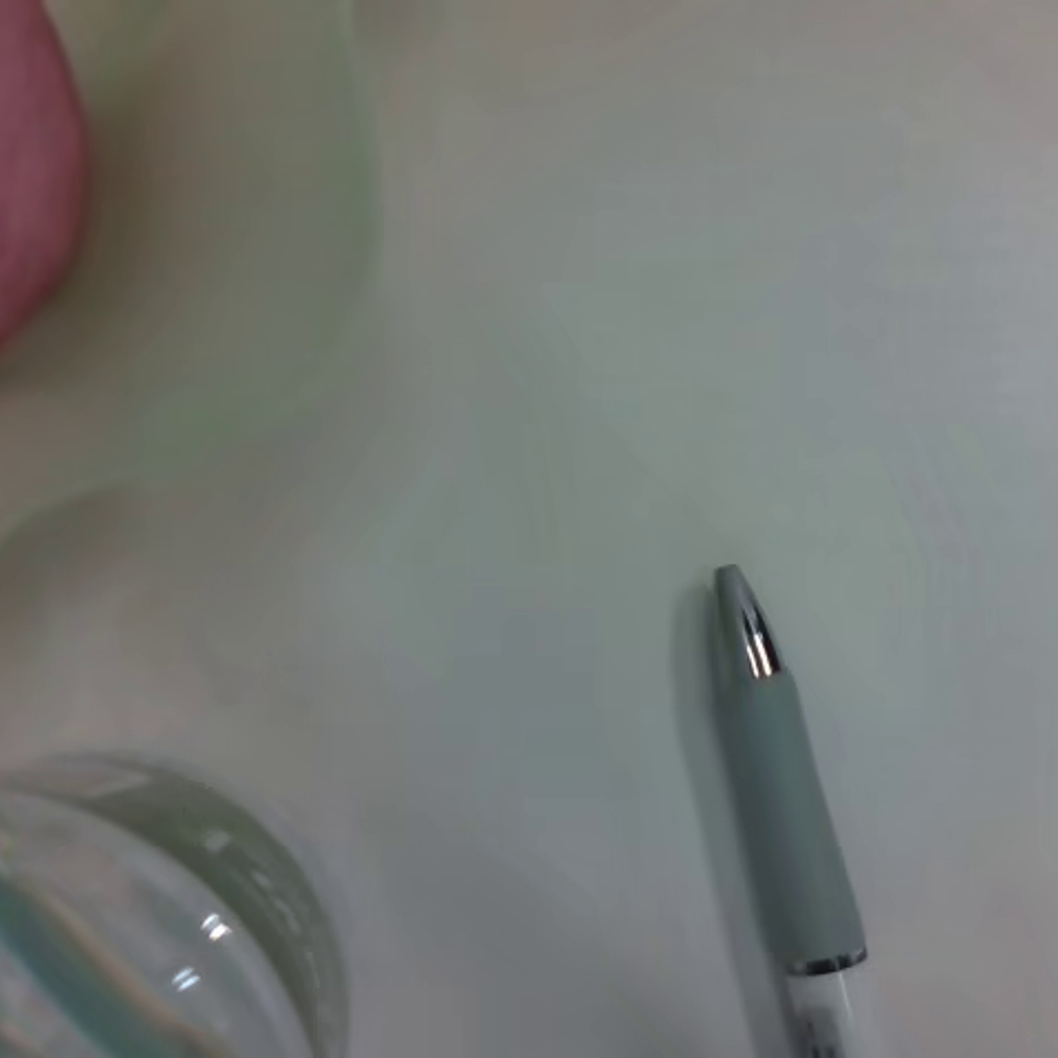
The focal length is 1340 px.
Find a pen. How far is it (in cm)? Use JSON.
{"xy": [803, 891], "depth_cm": 17.8}
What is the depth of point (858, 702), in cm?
19.1
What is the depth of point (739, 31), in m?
0.204
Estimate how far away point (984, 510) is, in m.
0.198
